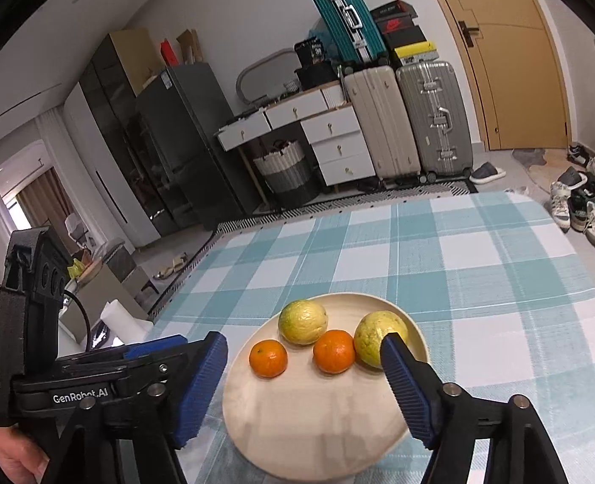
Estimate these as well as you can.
<question>Camera-to-spot at pixel (420, 259) range? Round it. Spell it out.</question>
<answer>thirty-two centimetres</answer>
<question>Please estimate how far the spot at pixel (223, 157) lies from the spot at pixel (307, 125). Round it. Spell it out.</question>
<answer>seventy-four centimetres</answer>
<question>In three-dimensional space, how far apart are the spot at pixel (440, 164) and the spot at pixel (160, 424)? Round it. Spell it out.</question>
<answer>one hundred eighty-five centimetres</answer>
<question>What's the additional depth of the spot at pixel (223, 157) compared with the spot at pixel (307, 125)? Round it. Spell it out.</question>
<answer>thirty-three centimetres</answer>
<question>So how far away from us is the spot at pixel (160, 424) in this picture? Round it. Spell it out.</question>
<answer>six centimetres</answer>
<question>Range to the spot at pixel (440, 164)? Round it. Spell it out.</question>
<answer>one hundred fifty centimetres</answer>
<question>From the spot at pixel (157, 70), how far is the spot at pixel (160, 292)? Round it. Spell it out.</question>
<answer>one hundred ninety-seven centimetres</answer>
